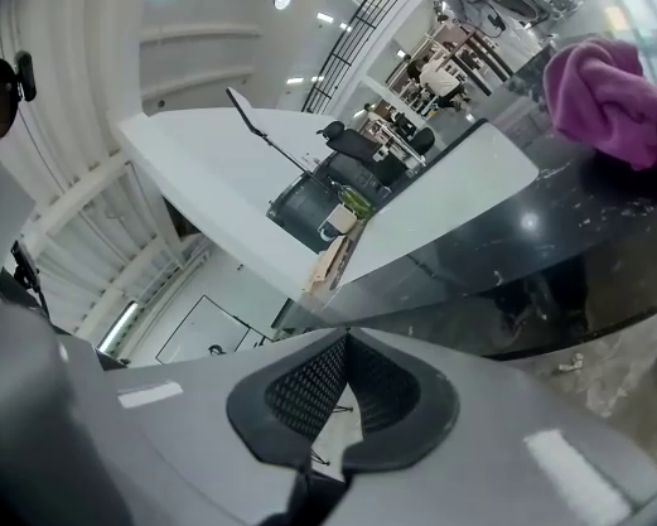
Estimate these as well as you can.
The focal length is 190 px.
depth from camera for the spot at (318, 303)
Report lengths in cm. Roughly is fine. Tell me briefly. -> The camera is 47 cm from the spot at (318, 303).
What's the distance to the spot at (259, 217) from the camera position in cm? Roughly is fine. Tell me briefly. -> Looks like 113 cm.
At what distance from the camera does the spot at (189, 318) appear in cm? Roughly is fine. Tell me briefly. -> Roughly 262 cm from the viewpoint.
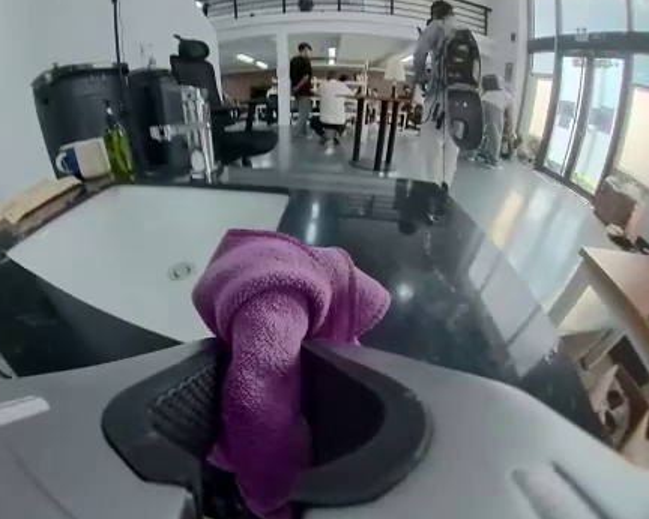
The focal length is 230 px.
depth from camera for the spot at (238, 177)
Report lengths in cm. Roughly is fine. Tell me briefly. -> The camera is 42 cm from the spot at (238, 177).
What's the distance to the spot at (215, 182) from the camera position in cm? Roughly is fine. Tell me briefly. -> Looks like 39 cm.
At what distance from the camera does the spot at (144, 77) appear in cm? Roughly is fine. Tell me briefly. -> Roughly 105 cm from the viewpoint.
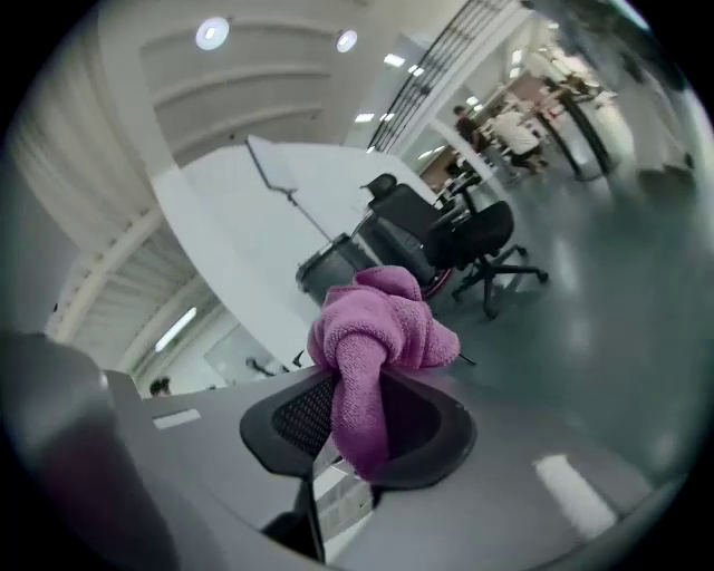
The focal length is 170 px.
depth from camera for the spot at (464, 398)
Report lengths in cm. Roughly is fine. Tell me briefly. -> The camera is 6 cm from the spot at (464, 398).
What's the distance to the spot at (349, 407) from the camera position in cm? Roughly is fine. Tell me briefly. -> Looks like 8 cm.
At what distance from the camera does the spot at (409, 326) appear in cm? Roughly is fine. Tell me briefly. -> Roughly 10 cm from the viewpoint.
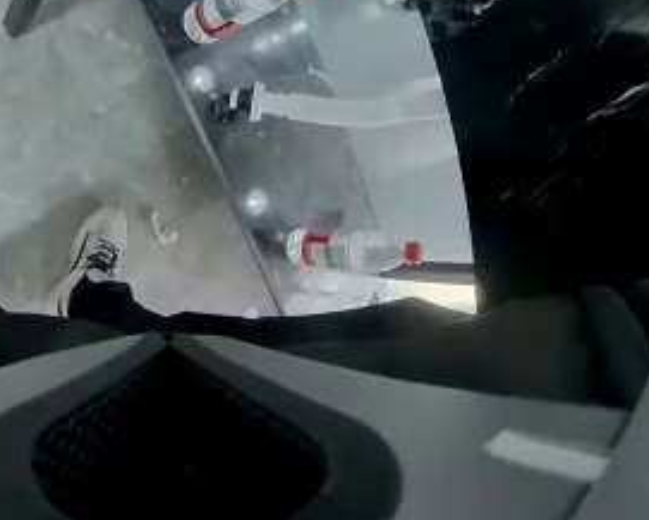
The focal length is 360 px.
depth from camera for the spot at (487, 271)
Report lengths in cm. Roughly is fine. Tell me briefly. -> The camera is 31 cm from the spot at (487, 271).
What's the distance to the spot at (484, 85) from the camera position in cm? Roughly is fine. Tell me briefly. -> Looks like 22 cm.
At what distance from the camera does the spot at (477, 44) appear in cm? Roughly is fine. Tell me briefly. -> Roughly 20 cm from the viewpoint.
